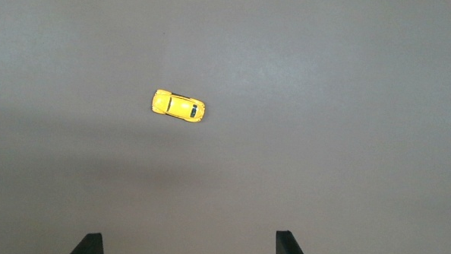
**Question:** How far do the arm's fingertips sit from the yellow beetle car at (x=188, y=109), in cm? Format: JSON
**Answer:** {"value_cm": 42.5}

